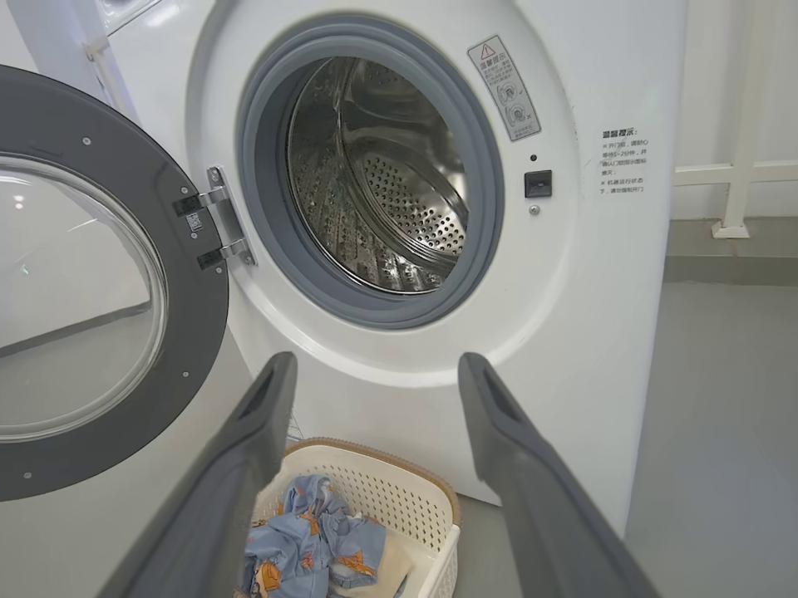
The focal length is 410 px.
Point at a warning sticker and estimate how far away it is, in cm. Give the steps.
Pixel: (488, 55)
Opposite edges: (482, 42), (529, 135)
Size in the image = √((529 − 482)² + (135 − 42)²) = 104 px
Physical size ≈ 7.7 cm
Depth = focal length × physical size ÷ size in the image = 410 × 7.7 ÷ 104 = 30.4 cm
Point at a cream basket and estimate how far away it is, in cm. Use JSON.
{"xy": [388, 488], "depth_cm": 53.0}
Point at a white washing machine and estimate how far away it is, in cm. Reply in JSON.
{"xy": [411, 218], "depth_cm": 73.8}
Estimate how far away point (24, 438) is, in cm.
41.6
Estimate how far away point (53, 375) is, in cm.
42.7
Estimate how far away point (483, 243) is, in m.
0.376
